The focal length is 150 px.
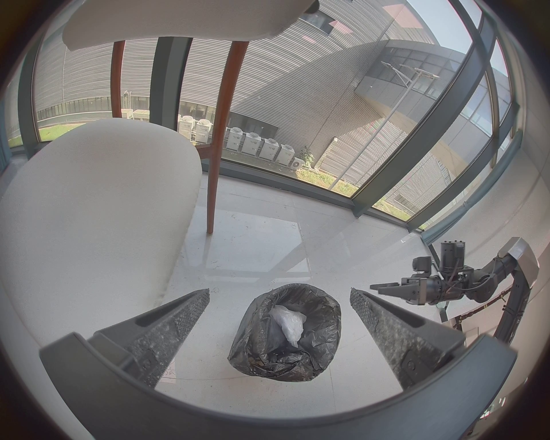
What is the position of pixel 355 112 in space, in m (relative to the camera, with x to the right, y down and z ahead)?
(0.464, -0.615, 0.672)

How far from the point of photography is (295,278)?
66.7 centimetres

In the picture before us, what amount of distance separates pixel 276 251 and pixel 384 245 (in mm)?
1165

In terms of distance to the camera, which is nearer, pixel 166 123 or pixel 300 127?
pixel 166 123

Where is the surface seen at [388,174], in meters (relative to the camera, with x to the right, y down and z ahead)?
(0.864, -0.347, 0.933)

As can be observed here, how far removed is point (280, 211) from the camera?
0.89 meters

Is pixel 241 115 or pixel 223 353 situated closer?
pixel 223 353

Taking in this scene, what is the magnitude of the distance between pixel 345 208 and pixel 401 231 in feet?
3.92

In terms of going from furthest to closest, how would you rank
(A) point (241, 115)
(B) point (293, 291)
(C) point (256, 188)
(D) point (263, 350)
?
1. (C) point (256, 188)
2. (A) point (241, 115)
3. (B) point (293, 291)
4. (D) point (263, 350)

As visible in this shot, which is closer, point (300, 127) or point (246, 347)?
point (246, 347)

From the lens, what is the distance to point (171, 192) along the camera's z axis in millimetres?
159

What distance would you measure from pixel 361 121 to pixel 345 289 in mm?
984

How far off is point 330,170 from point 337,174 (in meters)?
0.08

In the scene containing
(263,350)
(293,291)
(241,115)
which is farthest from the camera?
(241,115)

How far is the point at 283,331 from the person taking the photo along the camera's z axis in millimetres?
330

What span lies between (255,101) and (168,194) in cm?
71.2

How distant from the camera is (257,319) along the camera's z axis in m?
0.28

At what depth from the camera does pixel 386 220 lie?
1554mm

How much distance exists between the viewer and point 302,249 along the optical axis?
2.597 feet

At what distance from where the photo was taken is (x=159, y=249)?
0.12 meters

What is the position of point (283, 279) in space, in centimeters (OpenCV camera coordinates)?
(4.1, 26.2, 64.0)

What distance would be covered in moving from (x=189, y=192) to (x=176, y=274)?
438mm

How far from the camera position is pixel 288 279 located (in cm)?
64.9
